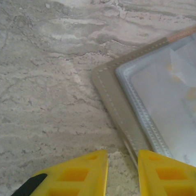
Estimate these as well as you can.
Prompt: Suppose you drive the end effector forward by 2 inches. Would you still come up short of the card holder @ [110, 94]? Reply YES or NO.
Response: NO

Prompt: Is the card holder @ [110, 94] on the gripper's line, within 0.59 inches? Reply YES or NO.
Response: NO

